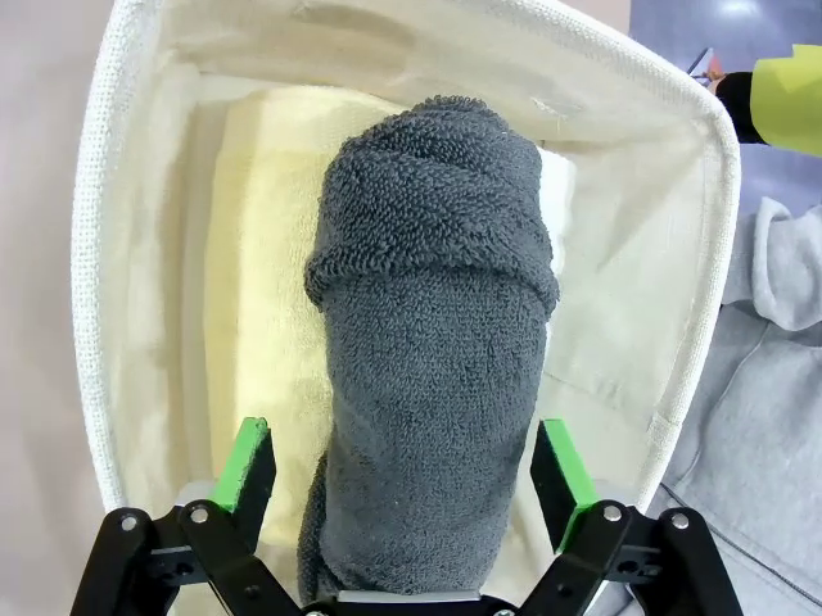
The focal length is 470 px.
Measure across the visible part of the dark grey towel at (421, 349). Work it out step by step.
Actual span ≈ 6.1 cm
Opposite edges: (326, 347), (543, 352)
Apparent span = √((543 - 326)² + (352 - 347)²) = 217 px
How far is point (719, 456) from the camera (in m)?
0.343
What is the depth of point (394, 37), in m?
0.150
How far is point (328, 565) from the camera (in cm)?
14.1
